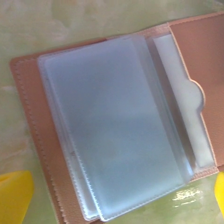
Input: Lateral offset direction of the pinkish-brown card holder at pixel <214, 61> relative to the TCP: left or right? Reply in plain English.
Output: To center on the pinkish-brown card holder at pixel <214, 61>, the arm must translate right.
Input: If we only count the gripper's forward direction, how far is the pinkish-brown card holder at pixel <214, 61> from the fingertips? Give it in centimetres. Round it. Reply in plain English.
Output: Measured along the approach axis, the fingertips are short of the pinkish-brown card holder at pixel <214, 61> by 7 centimetres.
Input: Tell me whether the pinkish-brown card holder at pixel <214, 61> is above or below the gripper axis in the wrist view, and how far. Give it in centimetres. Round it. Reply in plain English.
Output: For the arm to point straight at the pinkish-brown card holder at pixel <214, 61>, its up/down shift in the gripper's own frame is 4 centimetres up.
